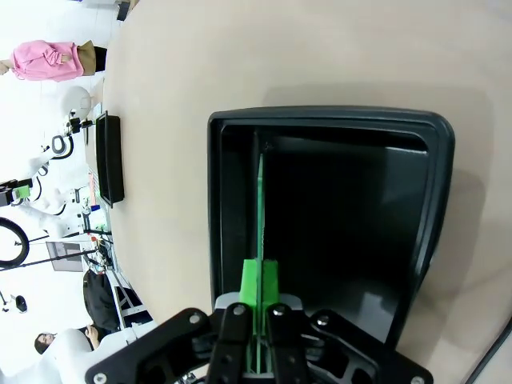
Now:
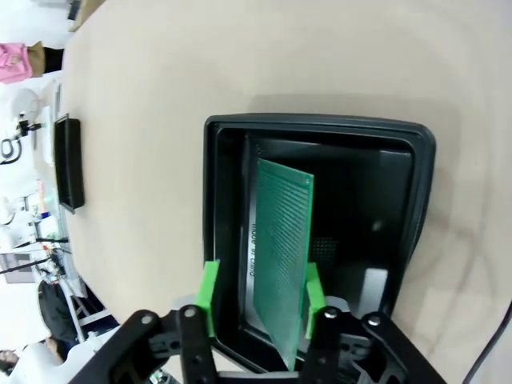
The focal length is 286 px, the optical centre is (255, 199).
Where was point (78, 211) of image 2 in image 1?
[117, 205]
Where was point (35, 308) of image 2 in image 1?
[80, 296]
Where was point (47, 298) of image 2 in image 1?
[92, 287]
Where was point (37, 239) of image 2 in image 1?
[85, 230]
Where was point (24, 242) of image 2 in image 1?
[72, 232]
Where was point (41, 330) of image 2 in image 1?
[84, 317]
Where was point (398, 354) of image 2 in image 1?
on the gripper
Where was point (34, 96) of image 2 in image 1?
[84, 93]
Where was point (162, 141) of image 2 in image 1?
[185, 138]
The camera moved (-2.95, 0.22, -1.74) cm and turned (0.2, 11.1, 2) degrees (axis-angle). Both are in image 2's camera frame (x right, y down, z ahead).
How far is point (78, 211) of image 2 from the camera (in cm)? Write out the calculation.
Same point in image 1: (117, 205)
Lens distortion: too large to triangulate
Depth ≈ 53.7 cm
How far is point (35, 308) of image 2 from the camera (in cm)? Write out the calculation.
Same point in image 1: (80, 296)
Lens distortion: too large to triangulate
Depth ≈ 226.5 cm
